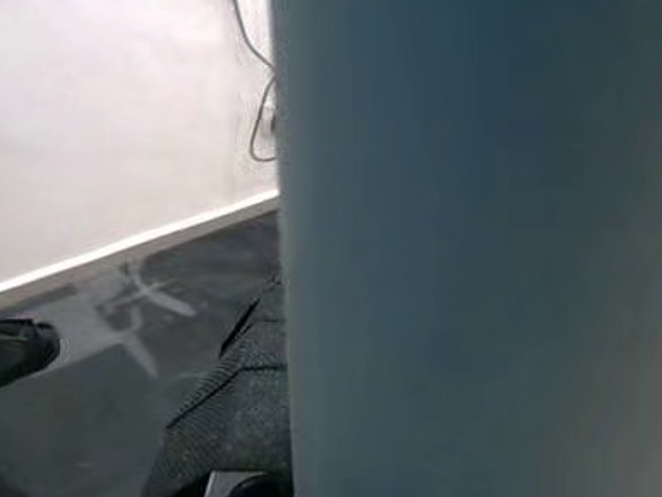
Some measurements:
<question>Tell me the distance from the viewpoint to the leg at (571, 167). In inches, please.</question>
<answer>roughly 1.8 in</answer>
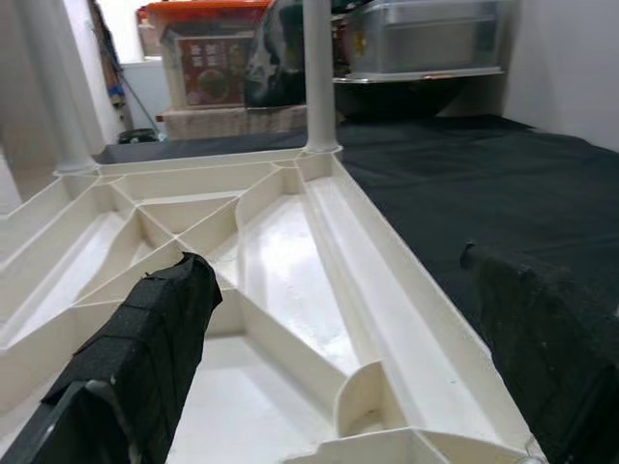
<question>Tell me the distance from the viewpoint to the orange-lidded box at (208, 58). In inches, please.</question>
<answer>roughly 42.3 in</answer>
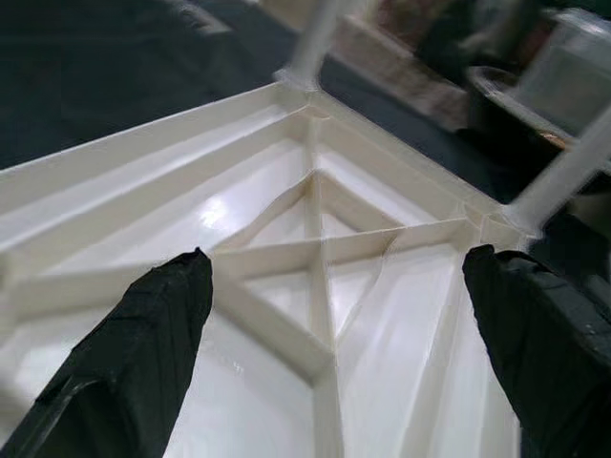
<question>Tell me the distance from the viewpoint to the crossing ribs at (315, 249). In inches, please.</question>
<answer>roughly 9.0 in</answer>
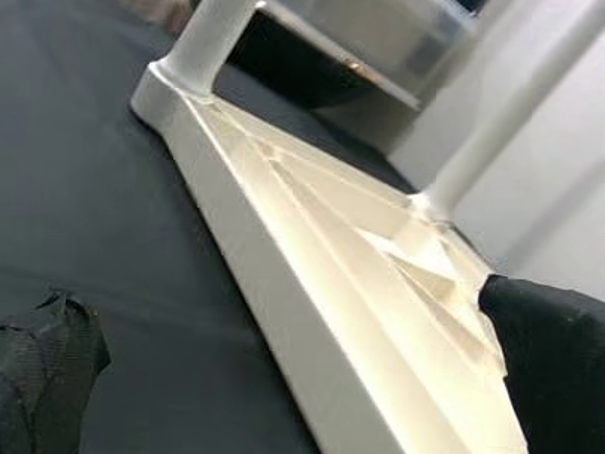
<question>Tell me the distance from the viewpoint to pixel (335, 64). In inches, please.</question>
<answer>roughly 34.2 in</answer>
